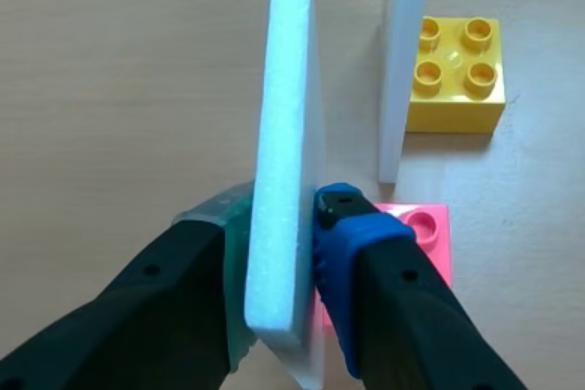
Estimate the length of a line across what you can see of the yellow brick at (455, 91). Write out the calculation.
Actual span ≈ 3.6 cm
Opposite edges: (454, 132), (457, 18)
Span in pixels = √((457 - 454)² + (132 - 18)²) = 114 px
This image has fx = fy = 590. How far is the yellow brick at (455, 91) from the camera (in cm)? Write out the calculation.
Depth = focal length · actual span / span in pixels = 590 · 3.6 / 114 = 18.6 cm
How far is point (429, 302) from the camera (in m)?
0.080
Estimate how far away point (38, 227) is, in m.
0.198
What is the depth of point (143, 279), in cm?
8.7
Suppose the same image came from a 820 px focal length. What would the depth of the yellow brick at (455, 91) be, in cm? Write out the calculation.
Depth = focal length · actual span / span in pixels = 820 · 3.6 / 114 = 25.9 cm
